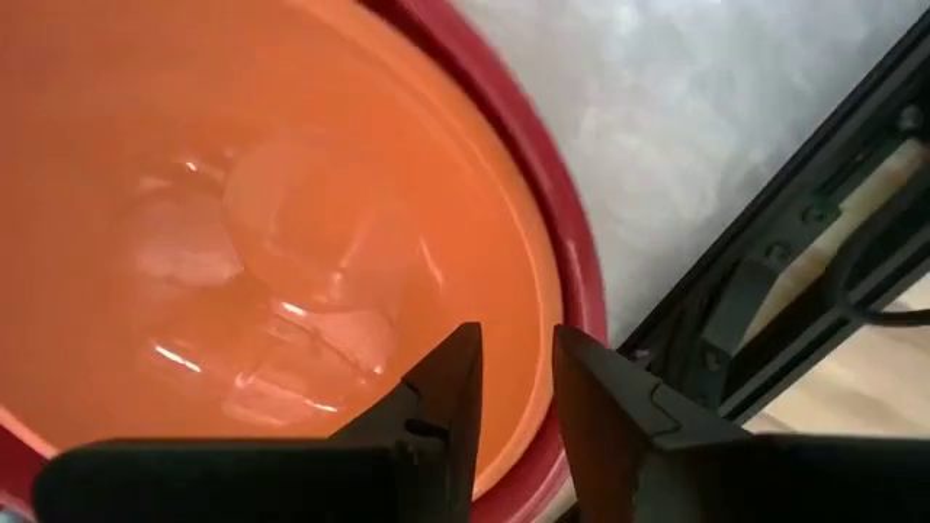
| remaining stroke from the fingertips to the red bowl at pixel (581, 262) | 3.2 cm |
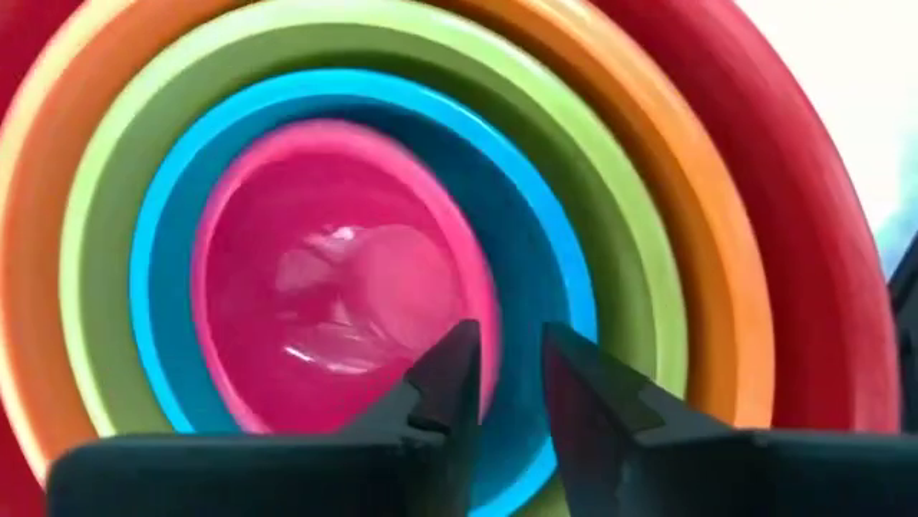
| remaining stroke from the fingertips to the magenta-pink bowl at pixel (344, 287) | 4.6 cm |
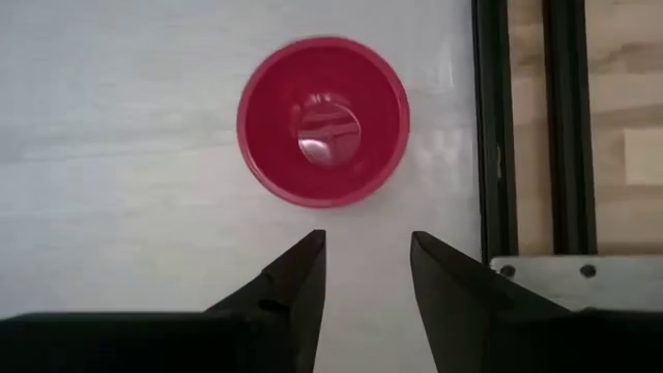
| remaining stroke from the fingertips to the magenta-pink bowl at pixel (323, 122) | 19.2 cm |
